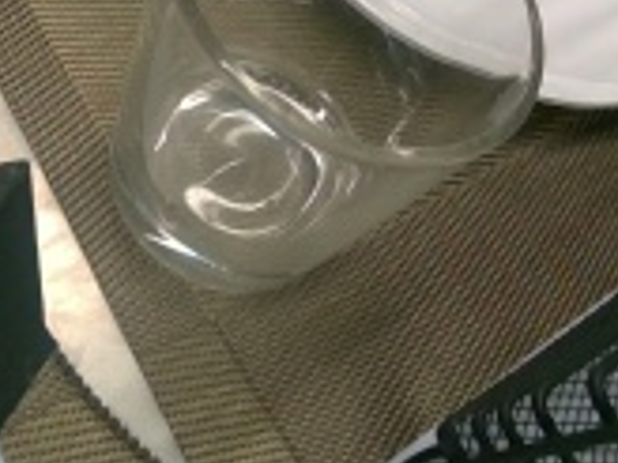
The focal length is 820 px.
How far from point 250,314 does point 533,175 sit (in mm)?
106

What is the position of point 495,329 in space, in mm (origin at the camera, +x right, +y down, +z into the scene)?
(51, 26, 231)

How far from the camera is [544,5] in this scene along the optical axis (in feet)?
0.925

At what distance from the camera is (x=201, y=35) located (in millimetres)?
126

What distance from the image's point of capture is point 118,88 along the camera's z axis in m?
0.214

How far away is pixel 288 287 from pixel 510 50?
85 mm

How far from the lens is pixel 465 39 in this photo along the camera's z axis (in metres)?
0.174

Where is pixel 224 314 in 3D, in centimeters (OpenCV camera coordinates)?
(-2.1, 2.0, 20.2)

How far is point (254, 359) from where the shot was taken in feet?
0.657

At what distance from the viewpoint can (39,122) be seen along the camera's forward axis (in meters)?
0.202

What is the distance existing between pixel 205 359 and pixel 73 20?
98mm

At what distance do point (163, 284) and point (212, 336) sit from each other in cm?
1.7

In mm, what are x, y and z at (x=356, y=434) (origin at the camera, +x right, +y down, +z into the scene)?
(11, 49, 203)

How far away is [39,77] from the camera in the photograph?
0.677 ft

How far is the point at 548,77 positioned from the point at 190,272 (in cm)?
13.0

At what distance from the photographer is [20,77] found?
8.08 inches

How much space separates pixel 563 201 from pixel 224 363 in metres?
0.123

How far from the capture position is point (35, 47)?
0.685ft
